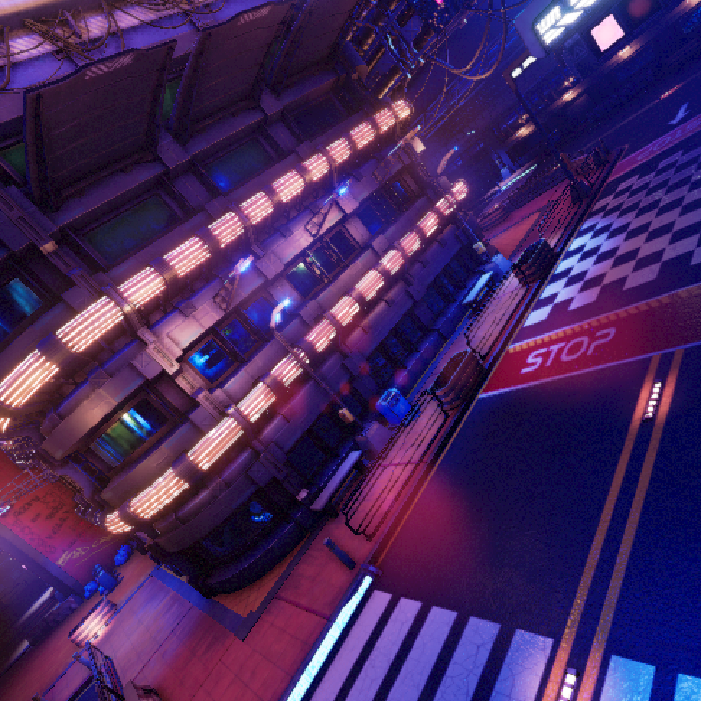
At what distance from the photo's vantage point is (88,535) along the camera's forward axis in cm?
3154

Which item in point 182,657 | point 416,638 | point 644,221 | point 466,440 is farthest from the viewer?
point 644,221

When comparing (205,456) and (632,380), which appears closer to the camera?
(632,380)

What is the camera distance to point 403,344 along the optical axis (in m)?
20.2

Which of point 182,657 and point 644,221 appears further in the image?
point 644,221

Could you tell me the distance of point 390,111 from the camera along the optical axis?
21.6 m

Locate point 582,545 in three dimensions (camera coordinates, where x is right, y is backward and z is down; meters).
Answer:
(4.03, -7.63, 3.41)

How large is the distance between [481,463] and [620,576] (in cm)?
506

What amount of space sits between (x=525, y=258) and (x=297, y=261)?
951 cm

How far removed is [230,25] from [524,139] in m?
41.6

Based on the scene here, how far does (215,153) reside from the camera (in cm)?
1775

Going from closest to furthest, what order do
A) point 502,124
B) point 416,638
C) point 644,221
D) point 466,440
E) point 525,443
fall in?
point 416,638 → point 525,443 → point 466,440 → point 644,221 → point 502,124

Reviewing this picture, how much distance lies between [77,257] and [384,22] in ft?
72.4

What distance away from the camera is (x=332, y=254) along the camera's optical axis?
19.3 metres

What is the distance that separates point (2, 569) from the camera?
68.4 meters

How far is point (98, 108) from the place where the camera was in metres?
12.4

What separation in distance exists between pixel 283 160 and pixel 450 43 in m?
40.9

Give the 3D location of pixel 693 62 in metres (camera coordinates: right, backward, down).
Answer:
(23.49, -32.16, -19.55)

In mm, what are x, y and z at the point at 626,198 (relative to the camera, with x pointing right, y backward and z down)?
(11948, -19964, -6492)

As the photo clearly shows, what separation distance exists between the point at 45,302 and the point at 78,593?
85.0ft

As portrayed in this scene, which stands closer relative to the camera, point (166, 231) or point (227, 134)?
point (166, 231)

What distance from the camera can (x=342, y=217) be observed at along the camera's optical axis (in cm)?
1960

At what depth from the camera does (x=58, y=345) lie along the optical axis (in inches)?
490
